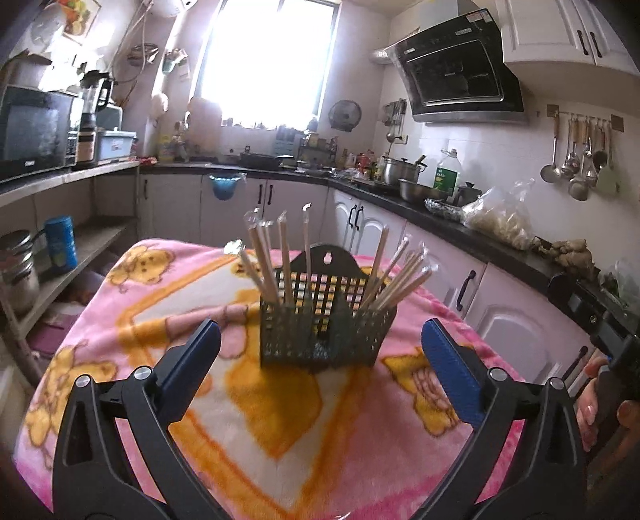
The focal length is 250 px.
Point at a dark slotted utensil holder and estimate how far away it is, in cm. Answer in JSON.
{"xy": [287, 333], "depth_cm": 30.0}
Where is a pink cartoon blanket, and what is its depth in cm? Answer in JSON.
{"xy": [283, 441], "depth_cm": 20.9}
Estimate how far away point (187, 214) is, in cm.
136.9
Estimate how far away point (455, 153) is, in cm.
111.8
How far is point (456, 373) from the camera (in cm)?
7.4
